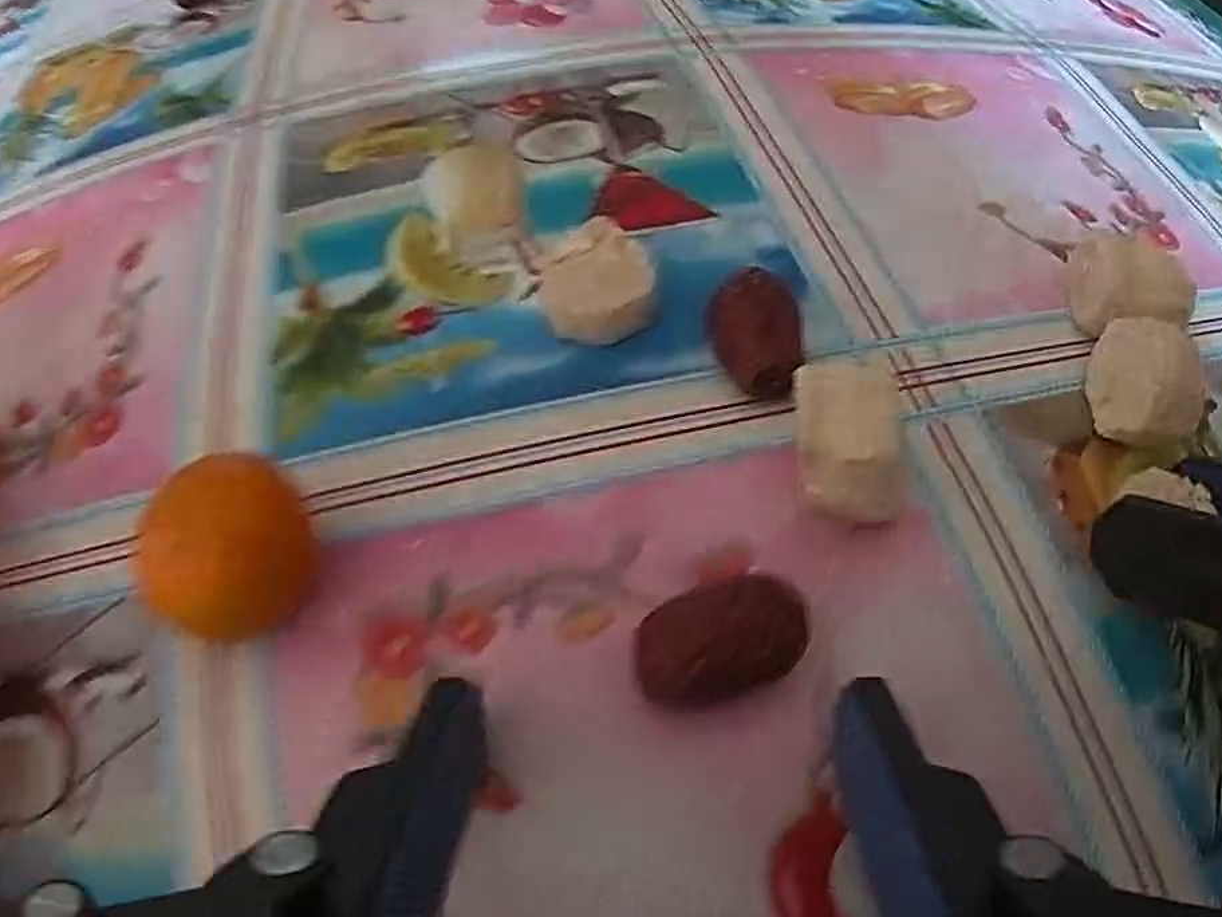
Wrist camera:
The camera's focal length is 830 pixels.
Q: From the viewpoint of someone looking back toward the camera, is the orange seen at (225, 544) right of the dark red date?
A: yes
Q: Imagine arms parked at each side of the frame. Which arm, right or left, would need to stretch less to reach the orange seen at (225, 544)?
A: left
